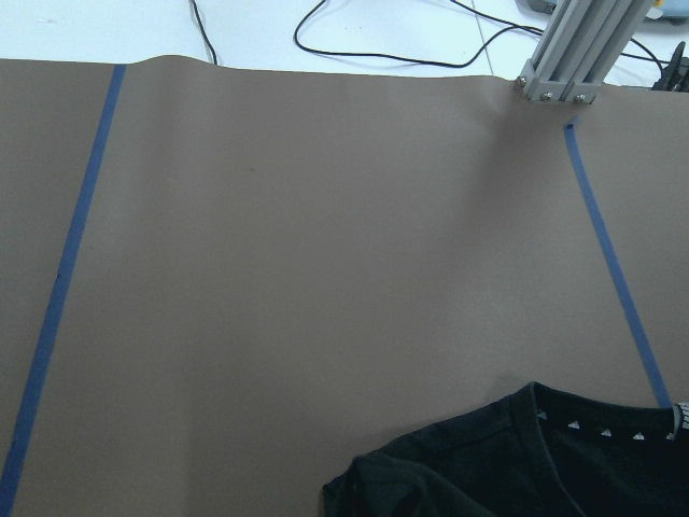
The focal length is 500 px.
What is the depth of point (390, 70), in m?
0.633
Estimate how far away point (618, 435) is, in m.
0.316
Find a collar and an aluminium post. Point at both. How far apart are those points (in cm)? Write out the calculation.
Collar: at (525, 415), depth ~ 30.8 cm
Aluminium post: at (571, 53), depth ~ 41.9 cm
Difference across the image ~ 28.1 cm
Depth difference = 41.9 - 30.8 = 11.1 cm
Straight-line distance = sqrt(difference across the image**2 + depth difference**2) = sqrt(28.1**2 + 11.1**2) = 30.2 cm
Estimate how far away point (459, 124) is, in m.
0.443
